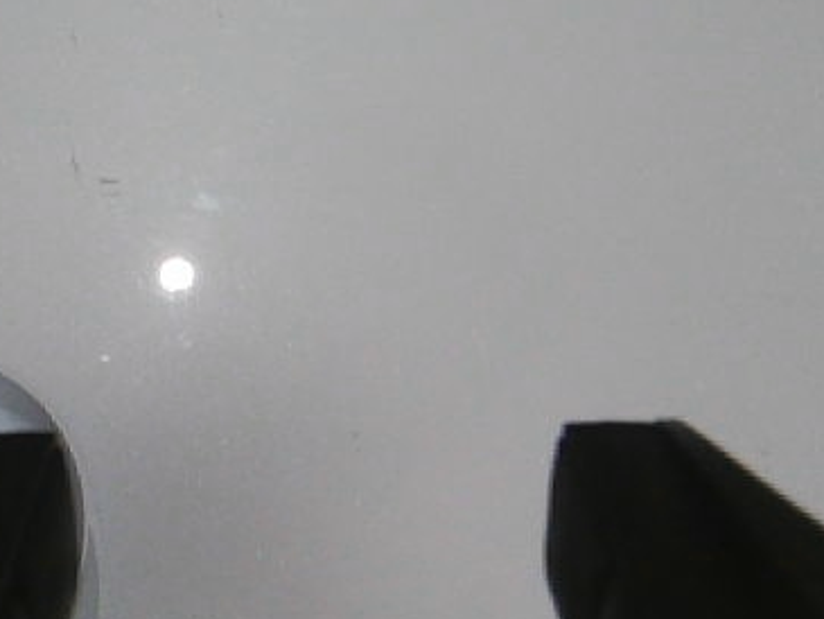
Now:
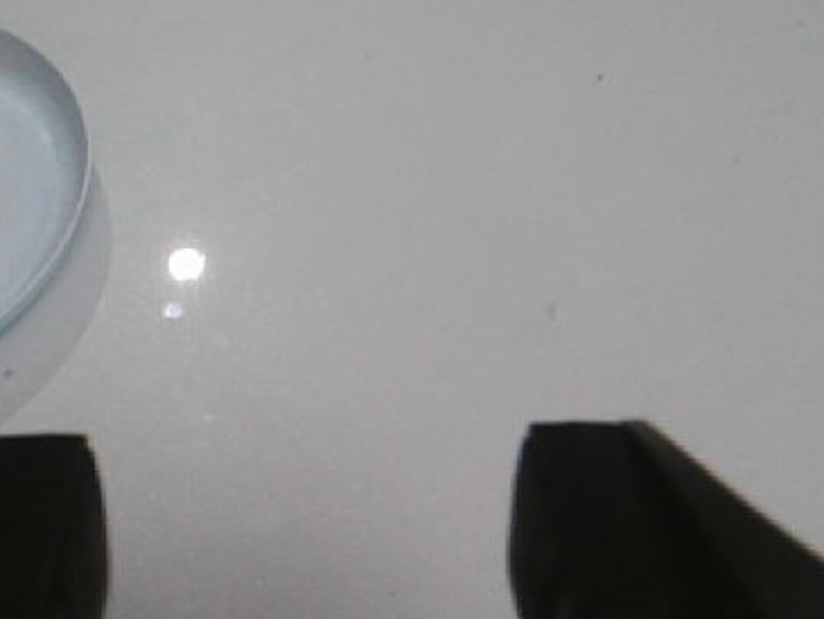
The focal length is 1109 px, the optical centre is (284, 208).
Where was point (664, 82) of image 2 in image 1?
hidden
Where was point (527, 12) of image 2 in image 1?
[509, 406]
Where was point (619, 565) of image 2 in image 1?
on the gripper
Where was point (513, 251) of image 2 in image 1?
out of view
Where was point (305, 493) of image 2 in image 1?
out of view
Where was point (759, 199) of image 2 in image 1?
out of view
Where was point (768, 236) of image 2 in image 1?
out of view
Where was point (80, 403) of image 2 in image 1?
out of view
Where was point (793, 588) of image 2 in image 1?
on the gripper
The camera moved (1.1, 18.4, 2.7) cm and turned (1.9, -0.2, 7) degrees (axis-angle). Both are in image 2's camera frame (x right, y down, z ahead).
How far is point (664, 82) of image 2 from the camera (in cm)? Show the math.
In image 1: hidden, so can't triangulate
Depth by eye: about 46.7 cm
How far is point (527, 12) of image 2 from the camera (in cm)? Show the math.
In image 1: (509, 406)
Lens distortion: small
Without the rotation = (509, 406) rotated by (-1.9, 0.2, -7) degrees = (539, 415)
Disparity in y = 415 - 12 = 403 px
Pixels from centre = 415 - 208 = 207 px
Depth = (focal length * move down - pixels from centre * move ahead) / disparity = (1109 * 18.4 - 207 * 2.7) / 403 = (20405.6 - 558.9) / 403 = 19846.7 / 403 = 49.2 cm
